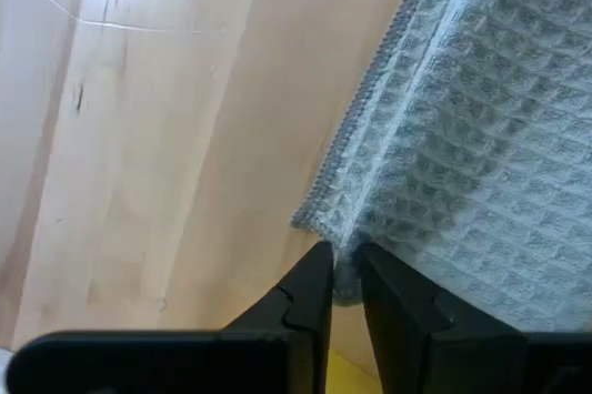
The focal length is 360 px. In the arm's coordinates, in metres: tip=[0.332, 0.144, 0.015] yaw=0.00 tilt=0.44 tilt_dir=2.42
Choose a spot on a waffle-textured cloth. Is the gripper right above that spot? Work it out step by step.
Waffle-textured cloth: pixel (495, 172)
Where the gripper would land: (365, 247)
Gap right in the image ≈ 0.041 m
Gap up in the image ≈ 0.026 m
Image right, in the arm's axes = (cos(yaw), sin(yaw)) = (cos(0.00), sin(0.00)) = (1.000, 0.000)
Image up, in the arm's axes = (-sin(yaw), cos(yaw)) = (0.000, 1.000)
Move = gap right × image right + gap up × image up = 0.041 × (1.000, 0.000) + 0.026 × (0.000, 1.000) = (0.041, 0.026) m
New position = tip + move = (0.332, 0.144) + (0.041, 0.026) = (0.373, 0.170) m
Distance to move = √(0.041² + 0.026²) = 0.049 m
Lined up (within 0.02 m)? 0.049 ≥ 0.02, so no
